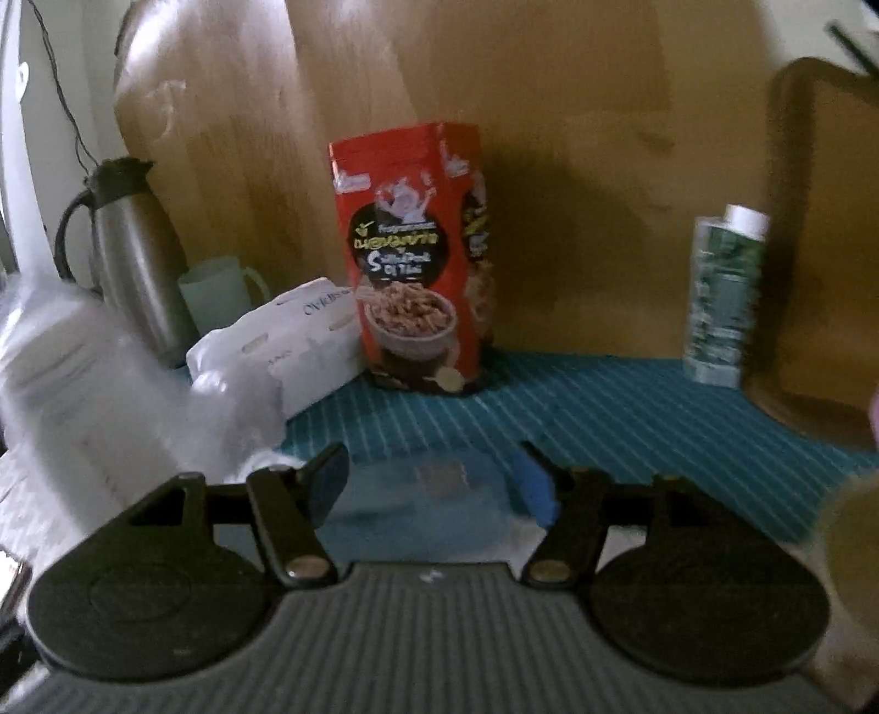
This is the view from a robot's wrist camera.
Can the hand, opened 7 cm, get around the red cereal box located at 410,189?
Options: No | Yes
No
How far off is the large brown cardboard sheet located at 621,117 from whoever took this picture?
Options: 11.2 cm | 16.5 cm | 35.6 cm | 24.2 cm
24.2 cm
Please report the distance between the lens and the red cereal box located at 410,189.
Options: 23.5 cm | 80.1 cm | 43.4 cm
23.5 cm
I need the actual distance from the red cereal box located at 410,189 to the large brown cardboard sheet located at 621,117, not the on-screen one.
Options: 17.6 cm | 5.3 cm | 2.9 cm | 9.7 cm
17.6 cm
